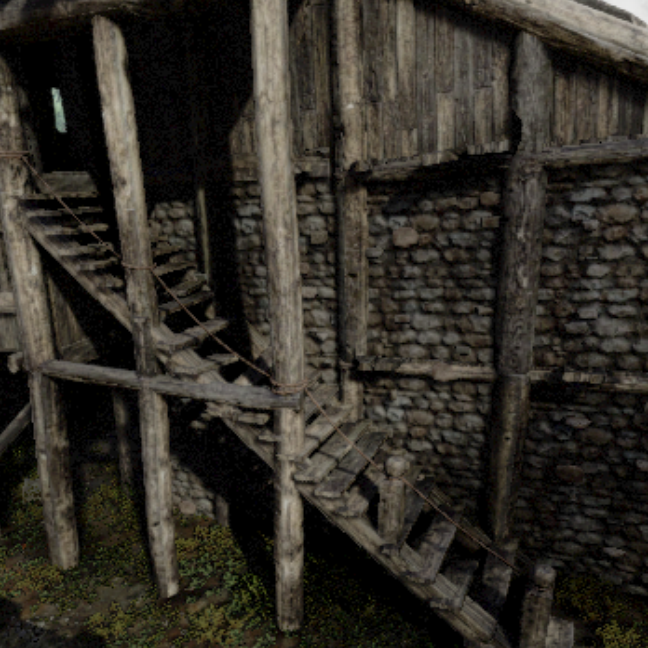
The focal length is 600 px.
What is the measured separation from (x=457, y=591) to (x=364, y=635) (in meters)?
1.73

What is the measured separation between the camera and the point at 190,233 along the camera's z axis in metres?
10.6

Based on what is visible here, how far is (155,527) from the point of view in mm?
9250

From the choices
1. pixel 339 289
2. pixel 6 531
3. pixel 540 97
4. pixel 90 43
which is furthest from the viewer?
pixel 6 531

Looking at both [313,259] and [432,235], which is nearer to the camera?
[432,235]

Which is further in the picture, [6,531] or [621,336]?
[6,531]

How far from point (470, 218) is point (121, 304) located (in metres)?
5.12

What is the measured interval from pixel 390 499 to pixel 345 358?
9.21 feet

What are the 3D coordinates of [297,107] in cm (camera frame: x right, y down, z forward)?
(-47, -314, 955)

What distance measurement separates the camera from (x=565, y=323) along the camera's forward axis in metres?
8.72

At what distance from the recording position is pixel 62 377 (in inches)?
370

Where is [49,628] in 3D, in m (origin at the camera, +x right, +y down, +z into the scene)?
(-4.63, 5.12, 8.91)

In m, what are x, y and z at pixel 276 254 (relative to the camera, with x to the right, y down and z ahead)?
(-0.62, -0.82, 7.63)

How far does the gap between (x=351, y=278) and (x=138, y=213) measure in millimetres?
3332

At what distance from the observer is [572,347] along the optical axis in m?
8.73

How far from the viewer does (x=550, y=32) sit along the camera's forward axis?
8.18m

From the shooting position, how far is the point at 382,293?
31.5 feet

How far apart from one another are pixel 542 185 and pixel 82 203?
728cm

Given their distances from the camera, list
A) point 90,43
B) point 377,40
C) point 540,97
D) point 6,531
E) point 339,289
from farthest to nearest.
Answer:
point 6,531
point 90,43
point 339,289
point 377,40
point 540,97

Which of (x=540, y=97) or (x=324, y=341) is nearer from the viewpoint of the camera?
(x=540, y=97)

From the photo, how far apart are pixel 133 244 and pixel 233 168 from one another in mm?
2440

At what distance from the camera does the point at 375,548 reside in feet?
26.0

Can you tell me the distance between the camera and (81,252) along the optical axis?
8.80m
